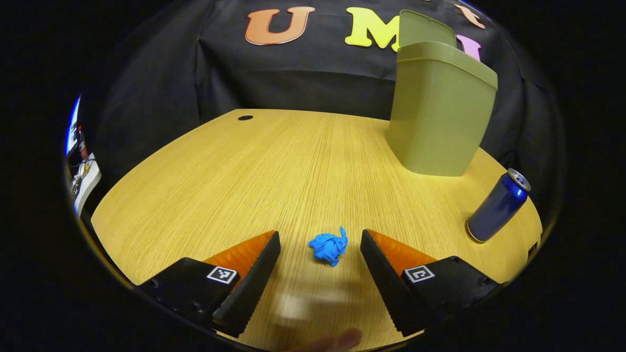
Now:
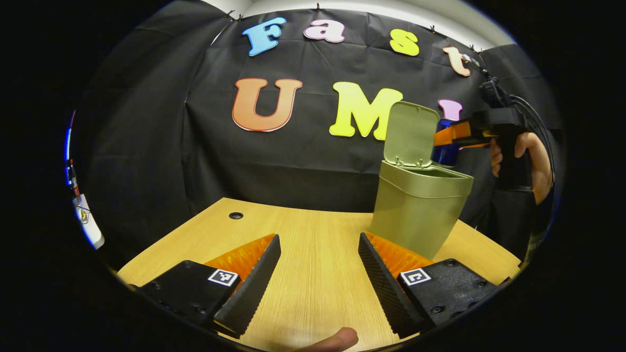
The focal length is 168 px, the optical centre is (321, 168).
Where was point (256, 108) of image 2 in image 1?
[269, 28]
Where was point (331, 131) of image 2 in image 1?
[347, 41]
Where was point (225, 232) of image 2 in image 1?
[231, 129]
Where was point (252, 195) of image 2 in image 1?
[265, 100]
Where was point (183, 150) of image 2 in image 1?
[197, 76]
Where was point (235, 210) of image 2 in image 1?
[244, 114]
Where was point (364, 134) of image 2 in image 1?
[382, 46]
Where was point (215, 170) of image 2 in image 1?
[228, 86]
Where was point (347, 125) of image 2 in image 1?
[363, 37]
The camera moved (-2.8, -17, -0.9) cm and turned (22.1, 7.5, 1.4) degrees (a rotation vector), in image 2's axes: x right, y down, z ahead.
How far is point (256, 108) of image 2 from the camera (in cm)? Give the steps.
In image 1: (269, 28)
Lens distortion: too large to triangulate
Estimated depth ≈ 61.5 cm
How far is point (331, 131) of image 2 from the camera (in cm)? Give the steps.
In image 1: (347, 41)
Lens distortion: too large to triangulate
Estimated depth ≈ 66.7 cm
